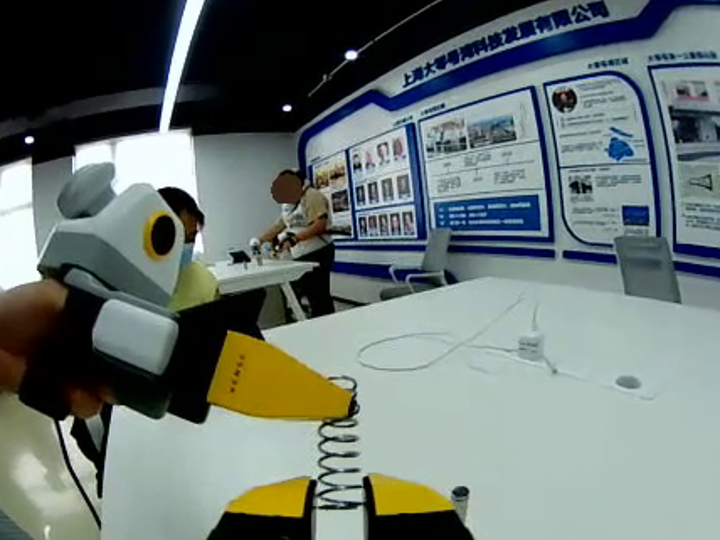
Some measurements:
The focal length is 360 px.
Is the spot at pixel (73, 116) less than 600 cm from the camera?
Yes
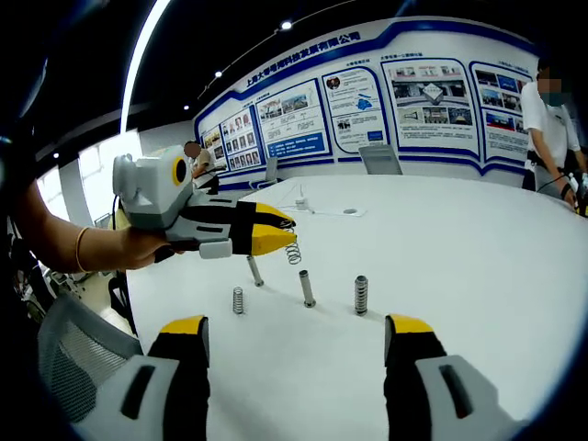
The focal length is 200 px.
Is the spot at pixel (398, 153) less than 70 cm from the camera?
No
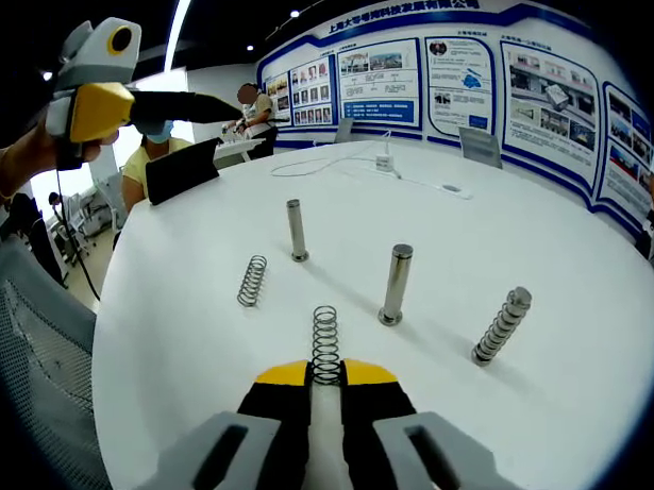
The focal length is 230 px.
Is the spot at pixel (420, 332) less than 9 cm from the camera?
No
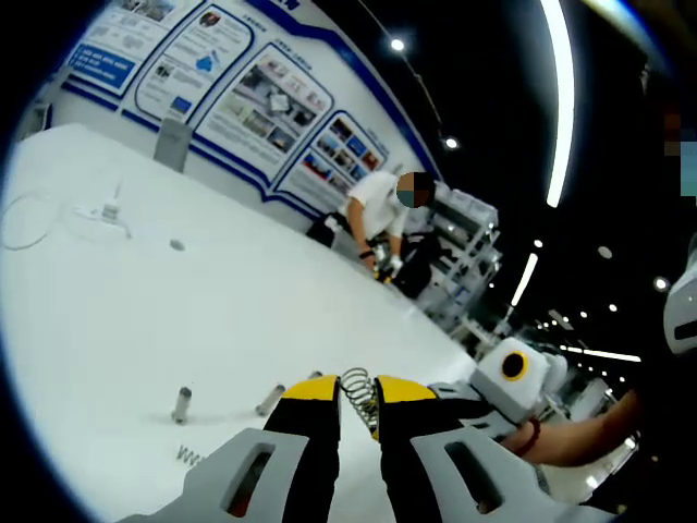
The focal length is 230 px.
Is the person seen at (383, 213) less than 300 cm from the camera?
Yes
